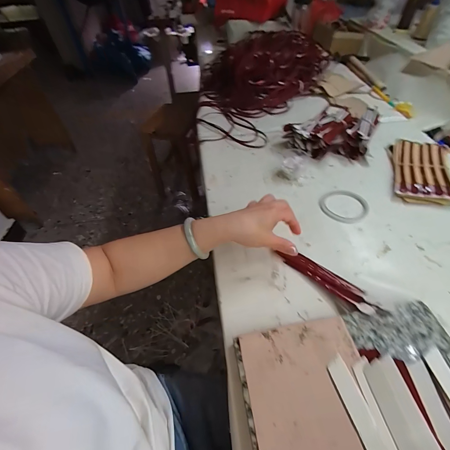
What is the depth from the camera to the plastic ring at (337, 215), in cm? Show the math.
Opposite edges: (318, 200), (368, 212)
Physical span parallel to the image plane ≈ 10.5 cm
Span in pixels = √((368 − 318)² + (212 − 200)²) = 51 px
Focal length ≈ 250 px
Distance from the camera = focal length × physical span ÷ span in pixels = 250 × 10.5 ÷ 51 = 51.5 cm
